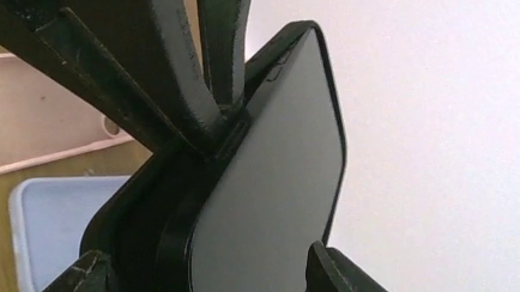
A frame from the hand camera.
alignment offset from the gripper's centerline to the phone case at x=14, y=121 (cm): 13 left, 7 down
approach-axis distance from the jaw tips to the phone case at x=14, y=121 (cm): 20
